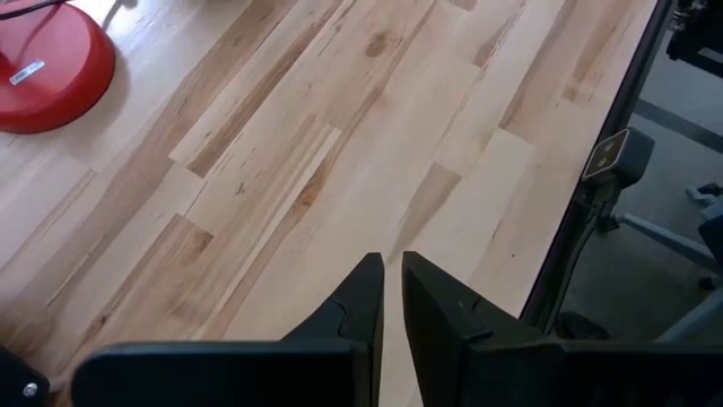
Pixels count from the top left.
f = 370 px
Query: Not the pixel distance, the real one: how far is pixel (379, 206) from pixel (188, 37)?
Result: 0.284 m.
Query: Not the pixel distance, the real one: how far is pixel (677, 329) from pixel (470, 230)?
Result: 1.163 m.
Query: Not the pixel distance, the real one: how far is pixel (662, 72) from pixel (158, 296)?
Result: 1.820 m.
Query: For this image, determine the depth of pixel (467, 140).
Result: 0.372 m.
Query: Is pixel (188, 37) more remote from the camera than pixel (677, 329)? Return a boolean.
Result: False
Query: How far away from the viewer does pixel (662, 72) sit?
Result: 1.400 m.
